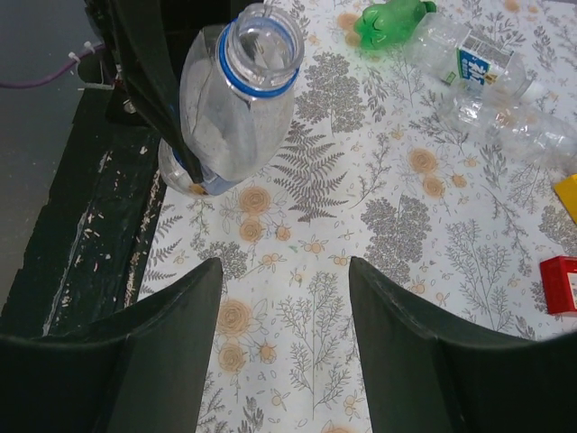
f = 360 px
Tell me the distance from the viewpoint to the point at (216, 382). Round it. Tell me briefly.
Somewhere near 37 cm.
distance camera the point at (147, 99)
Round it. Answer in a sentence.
I'd estimate 23 cm.
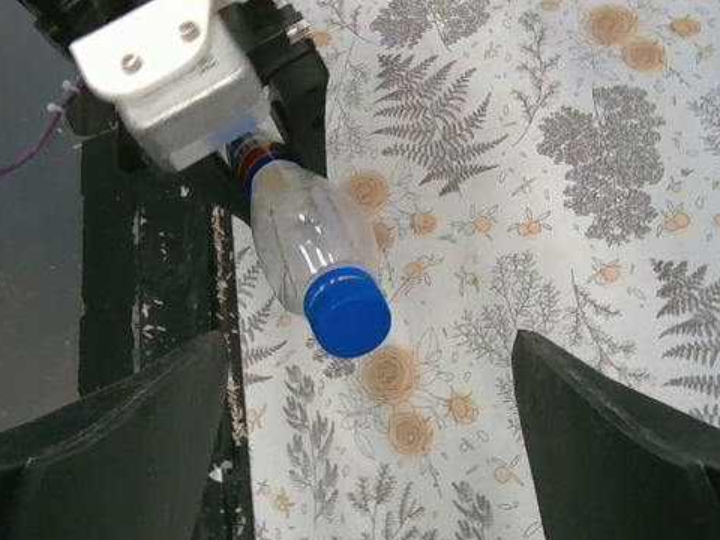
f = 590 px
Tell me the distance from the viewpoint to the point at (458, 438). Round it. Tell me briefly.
Somewhere near 38 cm.
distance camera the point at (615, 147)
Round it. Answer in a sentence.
I'd estimate 42 cm.
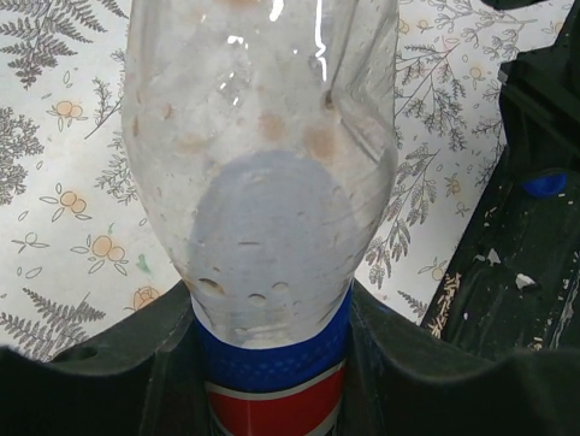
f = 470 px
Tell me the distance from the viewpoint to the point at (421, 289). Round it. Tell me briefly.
Somewhere near 31 cm.
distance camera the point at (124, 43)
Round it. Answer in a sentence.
I'd estimate 32 cm.
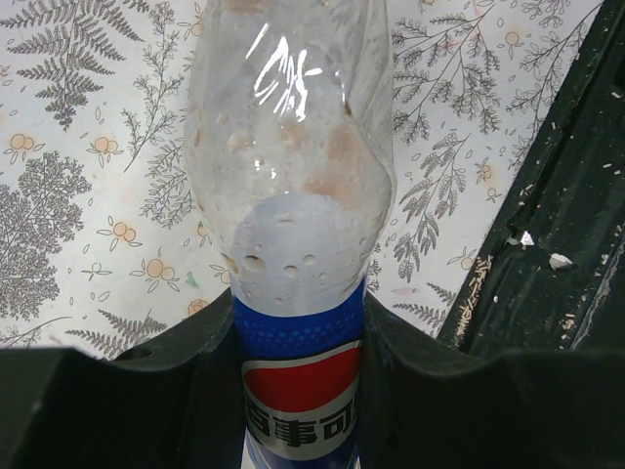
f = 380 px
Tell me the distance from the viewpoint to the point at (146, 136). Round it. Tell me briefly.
Somewhere near 27 cm.
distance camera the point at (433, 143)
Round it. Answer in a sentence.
I'd estimate 26 cm.
